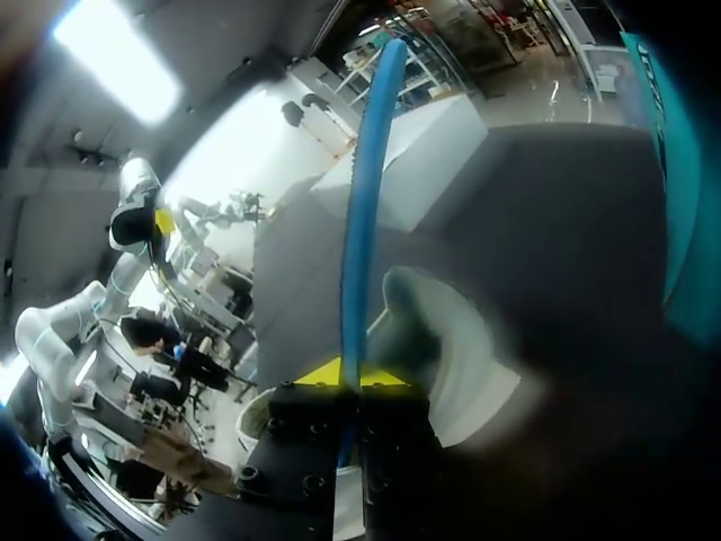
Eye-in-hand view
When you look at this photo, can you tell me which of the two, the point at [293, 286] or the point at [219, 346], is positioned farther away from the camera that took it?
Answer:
the point at [219, 346]
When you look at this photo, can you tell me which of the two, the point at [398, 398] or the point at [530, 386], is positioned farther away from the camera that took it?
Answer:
the point at [530, 386]
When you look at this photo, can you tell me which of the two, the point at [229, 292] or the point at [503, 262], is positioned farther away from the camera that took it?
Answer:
the point at [229, 292]
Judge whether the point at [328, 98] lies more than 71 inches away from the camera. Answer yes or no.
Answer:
yes
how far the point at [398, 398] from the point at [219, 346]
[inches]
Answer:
161.3 inches
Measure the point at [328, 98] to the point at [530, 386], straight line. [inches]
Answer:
210.7 inches
